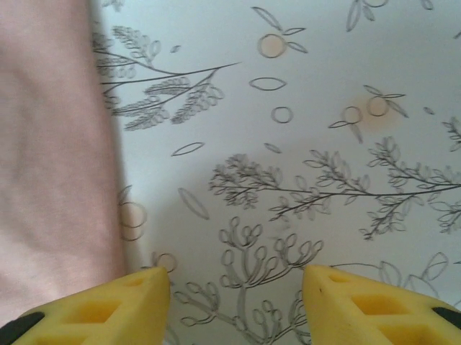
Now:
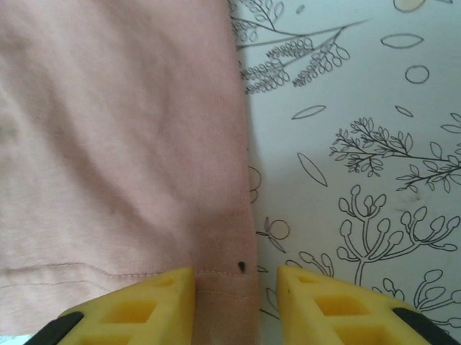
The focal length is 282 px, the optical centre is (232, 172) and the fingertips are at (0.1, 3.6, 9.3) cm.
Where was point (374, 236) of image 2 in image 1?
[253, 263]
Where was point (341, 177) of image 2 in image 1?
[221, 210]
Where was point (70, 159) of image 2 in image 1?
out of view
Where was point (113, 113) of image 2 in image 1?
out of view
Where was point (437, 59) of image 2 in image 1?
[298, 102]
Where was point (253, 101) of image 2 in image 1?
[134, 138]
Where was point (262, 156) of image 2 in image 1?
[145, 192]
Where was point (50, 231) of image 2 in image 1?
out of view
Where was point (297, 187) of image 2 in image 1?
[181, 221]
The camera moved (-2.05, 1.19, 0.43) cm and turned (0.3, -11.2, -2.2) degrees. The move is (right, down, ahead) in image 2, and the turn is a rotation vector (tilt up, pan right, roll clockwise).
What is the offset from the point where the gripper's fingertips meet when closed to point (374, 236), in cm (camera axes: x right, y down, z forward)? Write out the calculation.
Same point in image 1: (253, 263)
Lens distortion: small
With the camera's turn undone = (253, 263) rotated by (-0.3, 11.2, 2.2) degrees = (306, 270)
Shift in x = 306 − 374 = -68 px
Pixels from centre = 306 − 232 = 74 px
Depth = (focal length × move right − pixels from centre × move ahead) / shift = (282 × (-2.05) − 74 × 0.43) / (-68) = (-578.1 − 31.82) / (-68) = -609.92 / (-68) = 9.0 cm
Right of the camera = (x − centre x) × depth / focal length = (374 − 232) × 9.0 / 282 = 4.5 cm
Down from the camera = (y − centre y) × depth / focal length = (236 − 172) × 9.0 / 282 = 2.0 cm
From the fingertips = (right, down, depth) − fingertips = (4.5, 2.0, 9.0) − (0.1, 3.6, 9.3) = (4.4, -1.6, -0.3) cm
If I closed now, would that point be between the fingertips? maybe
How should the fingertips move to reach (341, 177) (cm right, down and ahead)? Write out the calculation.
Same point in image 1: (221, 210)
Lens distortion: small
With the camera's turn undone = (221, 210) rotated by (-0.3, 11.2, 2.2) degrees = (275, 213)
Shift in x = 275 − 341 = -66 px
Pixels from centre = 275 − 232 = 43 px
Depth = (focal length × move right − pixels from centre × move ahead) / shift = (282 × (-2.05) − 43 × 0.43) / (-66) = (-578.1 − 18.49) / (-66) = -596.59 / (-66) = 9.0 cm
Right of the camera = (x − centre x) × depth / focal length = (341 − 232) × 9.0 / 282 = 3.5 cm
Down from the camera = (y − centre y) × depth / focal length = (177 − 172) × 9.0 / 282 = 0.2 cm
From the fingertips = (right, down, depth) − fingertips = (3.5, 0.2, 9.0) − (0.1, 3.6, 9.3) = (3.4, -3.4, -0.3) cm
If I closed now, would that point be between the fingertips? no
